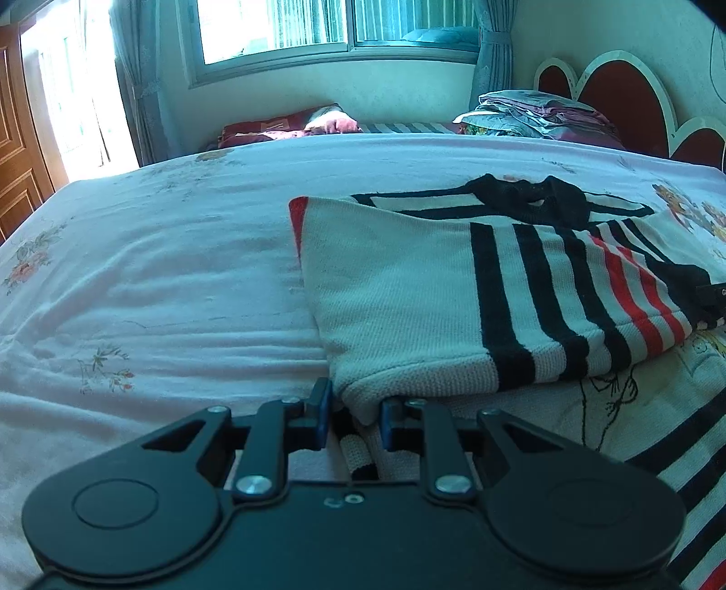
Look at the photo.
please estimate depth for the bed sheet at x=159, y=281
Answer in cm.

23 cm

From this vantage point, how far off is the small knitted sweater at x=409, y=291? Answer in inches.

7 in

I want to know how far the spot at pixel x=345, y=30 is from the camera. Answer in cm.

137 cm

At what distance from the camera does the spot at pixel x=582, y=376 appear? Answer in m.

0.15 m

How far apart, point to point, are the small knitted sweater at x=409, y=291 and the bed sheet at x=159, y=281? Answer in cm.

19 cm

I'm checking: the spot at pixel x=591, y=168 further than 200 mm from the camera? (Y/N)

Y

